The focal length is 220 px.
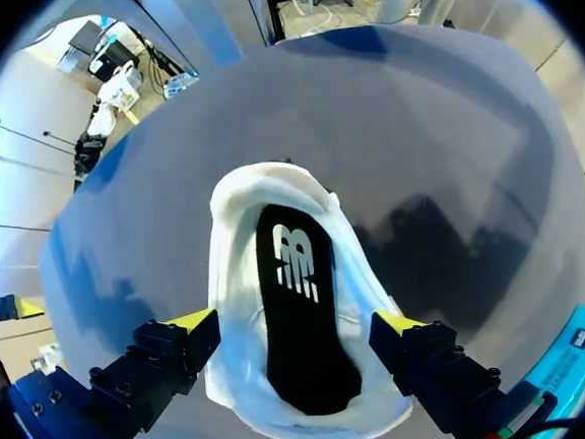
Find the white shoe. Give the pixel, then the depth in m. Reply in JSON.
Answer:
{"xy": [230, 258], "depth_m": 0.124}

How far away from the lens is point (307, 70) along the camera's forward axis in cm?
22.0

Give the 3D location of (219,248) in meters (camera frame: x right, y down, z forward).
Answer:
(-0.043, 0.017, 0.120)

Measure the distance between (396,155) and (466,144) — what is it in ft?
0.341

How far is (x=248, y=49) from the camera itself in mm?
454

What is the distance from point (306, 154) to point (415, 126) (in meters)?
0.128

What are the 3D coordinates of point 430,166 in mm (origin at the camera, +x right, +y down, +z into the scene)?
(142, -57, 185)

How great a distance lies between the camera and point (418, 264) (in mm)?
177

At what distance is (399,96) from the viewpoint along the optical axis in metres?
0.199

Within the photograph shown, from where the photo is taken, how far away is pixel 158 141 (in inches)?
9.53

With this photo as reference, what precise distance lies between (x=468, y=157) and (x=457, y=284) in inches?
5.67

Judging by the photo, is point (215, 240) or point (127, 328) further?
point (127, 328)

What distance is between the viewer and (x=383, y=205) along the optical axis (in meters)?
0.189

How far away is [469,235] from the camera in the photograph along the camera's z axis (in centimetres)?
17.0

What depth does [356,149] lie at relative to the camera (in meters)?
0.199

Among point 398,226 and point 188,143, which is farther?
point 188,143

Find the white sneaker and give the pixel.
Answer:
(232, 289)

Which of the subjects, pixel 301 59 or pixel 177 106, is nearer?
pixel 301 59

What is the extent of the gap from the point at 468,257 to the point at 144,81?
2.423m
